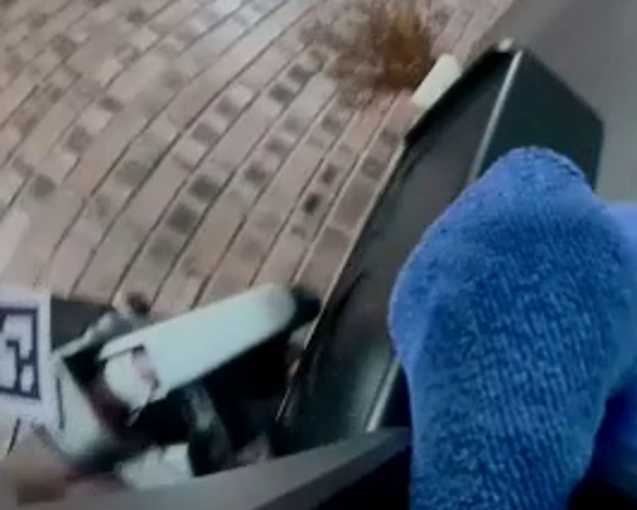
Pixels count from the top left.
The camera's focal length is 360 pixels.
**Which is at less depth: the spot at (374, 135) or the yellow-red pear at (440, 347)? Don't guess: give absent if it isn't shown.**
absent

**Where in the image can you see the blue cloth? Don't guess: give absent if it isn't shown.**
(525, 367)

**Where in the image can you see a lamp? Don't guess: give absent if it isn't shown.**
absent

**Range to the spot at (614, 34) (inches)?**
7.9 in.

